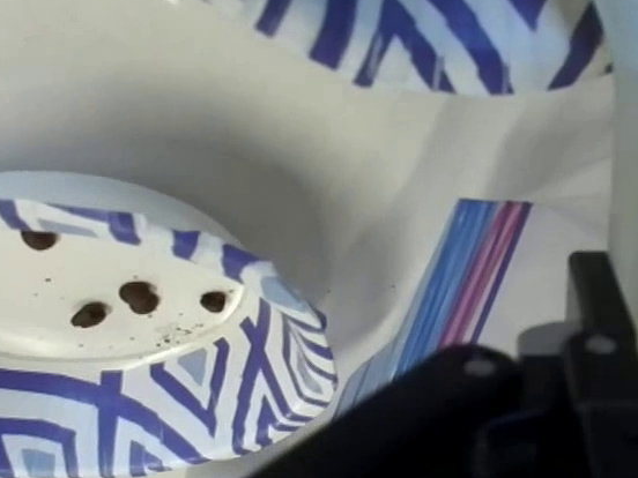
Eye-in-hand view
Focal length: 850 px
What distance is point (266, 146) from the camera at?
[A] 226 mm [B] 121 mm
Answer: A
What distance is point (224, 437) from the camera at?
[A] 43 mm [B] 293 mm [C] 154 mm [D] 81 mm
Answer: B
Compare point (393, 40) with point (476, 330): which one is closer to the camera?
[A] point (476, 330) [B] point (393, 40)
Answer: B
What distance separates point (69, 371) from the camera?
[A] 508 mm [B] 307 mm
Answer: B
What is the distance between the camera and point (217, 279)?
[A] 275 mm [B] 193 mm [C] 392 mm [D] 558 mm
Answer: A
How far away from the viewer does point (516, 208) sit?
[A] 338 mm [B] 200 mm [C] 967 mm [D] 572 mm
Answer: B
